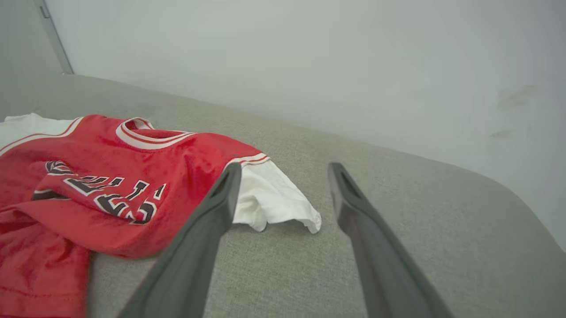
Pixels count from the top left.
In this picture, how far from the camera is pixel (449, 192)? Measure in inches. Format: JSON
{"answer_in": 12.5}
In this picture, how far from the camera is pixel (220, 25)? Measure in inches. Format: JSON
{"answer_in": 21.3}
In this picture, how far from the camera is pixel (102, 187)? Measure in inches. Format: JSON
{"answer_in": 8.0}
In this picture, how far from the camera is pixel (51, 81)? Measure in inches. Format: JSON
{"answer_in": 17.9}
In this picture, how far from the camera is pixel (83, 93)? Measure in inches. Format: JSON
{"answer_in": 16.5}
In this picture, how far from the camera is pixel (477, 133)? Measure in inches. Format: JSON
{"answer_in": 19.8}
Say how far pixel (83, 93) is from pixel (51, 81). Measure in inches. Format: JSON
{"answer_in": 5.1}
